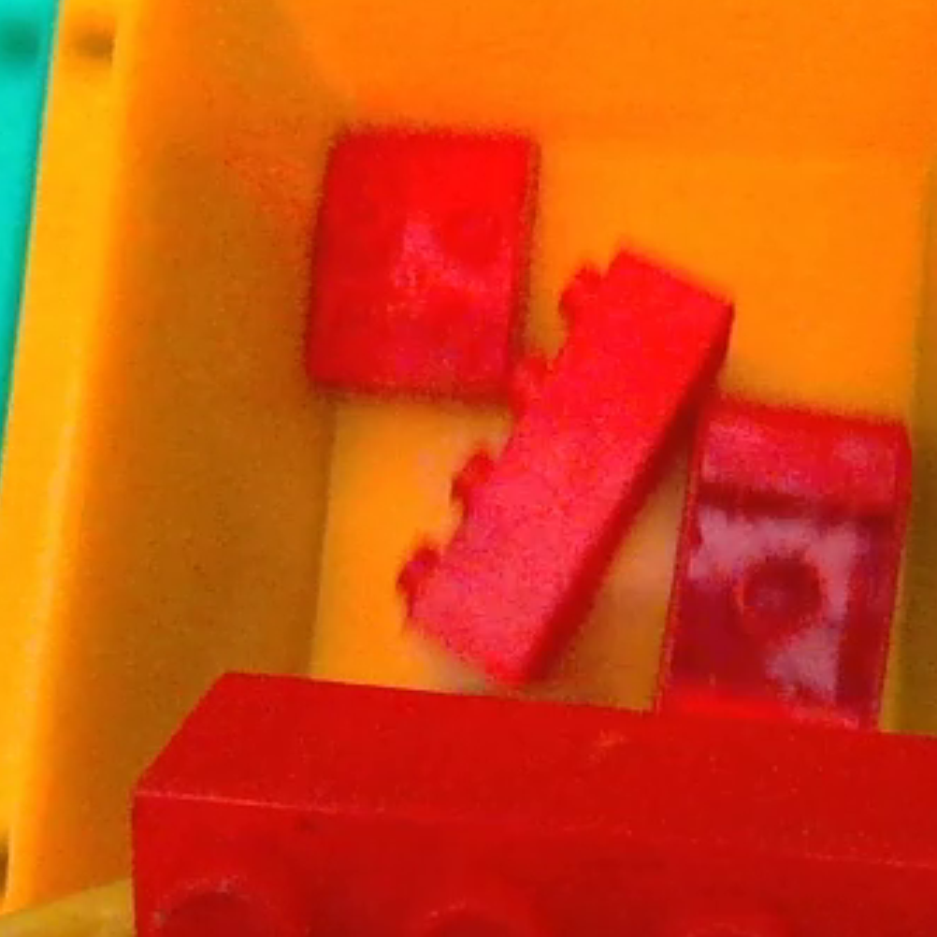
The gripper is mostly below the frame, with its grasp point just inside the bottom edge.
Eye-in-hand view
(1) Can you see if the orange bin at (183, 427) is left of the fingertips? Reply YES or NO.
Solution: YES
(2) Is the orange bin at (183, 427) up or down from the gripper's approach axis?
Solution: up
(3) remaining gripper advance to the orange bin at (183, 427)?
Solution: 5.6 centimetres
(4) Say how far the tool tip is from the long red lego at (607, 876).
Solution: 2.7 centimetres
